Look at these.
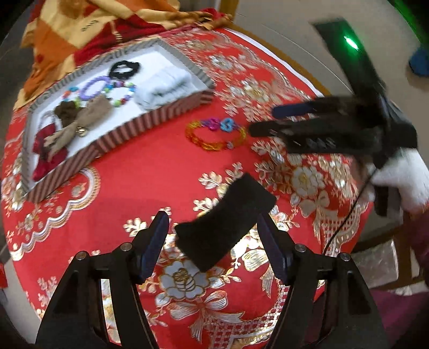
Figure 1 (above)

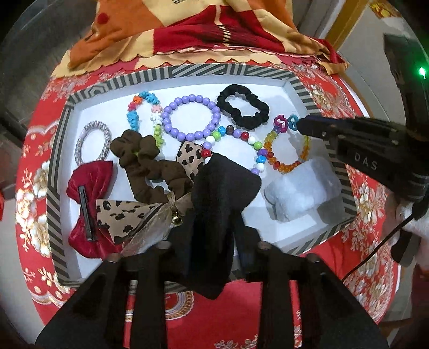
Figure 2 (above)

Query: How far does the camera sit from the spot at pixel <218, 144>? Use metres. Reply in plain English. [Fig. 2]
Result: The distance from the camera to the spot at pixel <218, 144> is 0.179 m.
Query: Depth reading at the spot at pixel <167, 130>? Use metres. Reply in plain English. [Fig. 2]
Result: The range from the camera to the spot at pixel <167, 130> is 0.170 m.
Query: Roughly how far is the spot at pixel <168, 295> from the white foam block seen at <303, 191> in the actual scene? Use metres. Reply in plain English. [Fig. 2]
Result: The actual distance between the spot at pixel <168, 295> and the white foam block seen at <303, 191> is close to 0.165 m.
